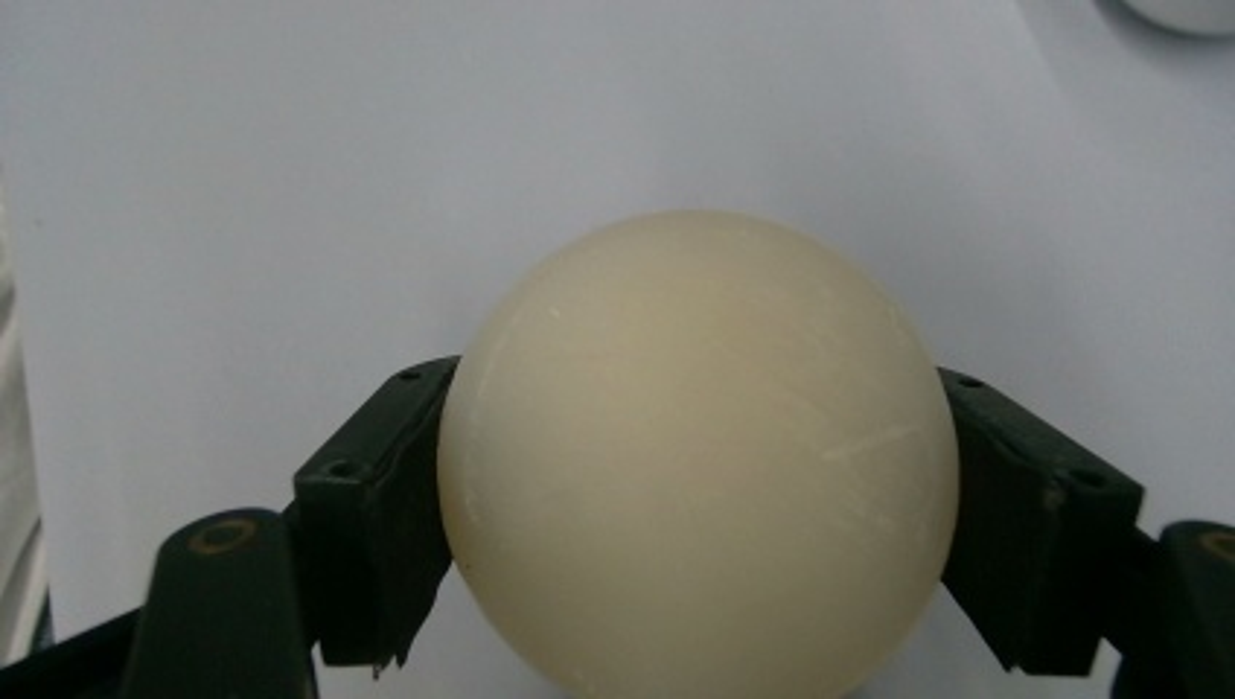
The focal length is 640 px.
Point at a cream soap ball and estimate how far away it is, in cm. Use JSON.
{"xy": [697, 455], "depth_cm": 7.0}
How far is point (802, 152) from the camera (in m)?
0.134
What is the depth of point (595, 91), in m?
0.138
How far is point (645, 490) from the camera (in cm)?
7.0
